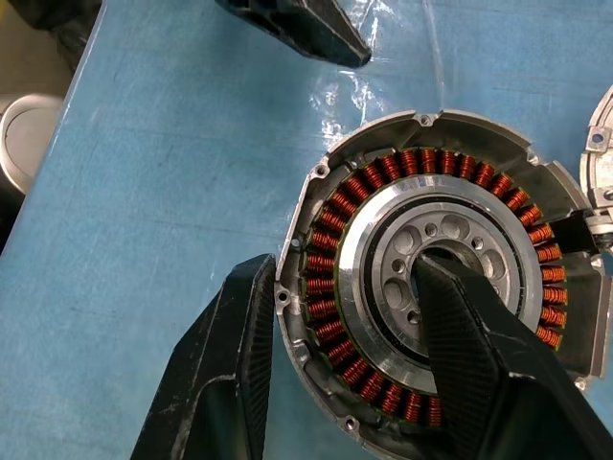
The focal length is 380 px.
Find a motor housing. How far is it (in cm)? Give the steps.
Location: (391, 280)
Endpoints: (287, 350), (588, 200)
Span in pixels = sqrt((588 - 287)**2 + (350 - 200)**2) = 336 px
True span ~ 9.2 cm
Depth = focal length * true span / span in pixels = 380 * 9.2 / 336 = 10.4 cm
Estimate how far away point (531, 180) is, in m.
0.11
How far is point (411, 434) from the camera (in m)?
0.10
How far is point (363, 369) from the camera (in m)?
0.10
